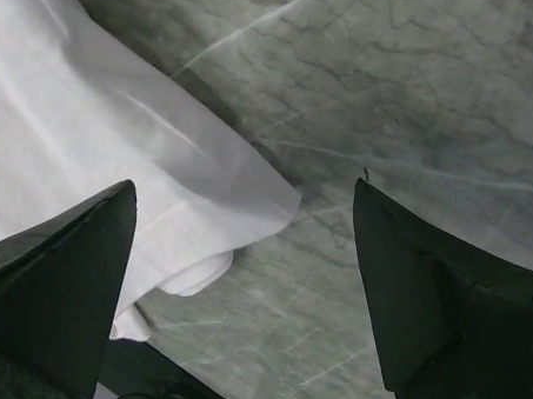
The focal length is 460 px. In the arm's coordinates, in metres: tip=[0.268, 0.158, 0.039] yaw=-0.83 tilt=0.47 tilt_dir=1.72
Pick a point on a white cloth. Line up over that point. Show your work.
White cloth: pixel (12, 111)
Spot straight below the gripper: (274, 145)
Gap right in the picture: about -0.088 m
Gap up in the picture: about 0.013 m
Picture right, in the arm's axes = (cos(yaw), sin(yaw)) = (cos(-0.83), sin(-0.83)) = (0.675, -0.738)
Picture up, in the arm's axes = (-sin(yaw), cos(yaw)) = (0.738, 0.675)
Move = gap right * picture right + gap up * picture up = -0.088 * (0.675, -0.738) + 0.013 * (0.738, 0.675) = (-0.050, 0.074) m
Goal = tip + move = (0.268, 0.158) + (-0.050, 0.074) = (0.218, 0.232) m
Length of the move = sqrt((-0.050)^2 + 0.074^2) = 0.089 m
Lined up already (within 0.02 m)? 0.089 >= 0.02, so no
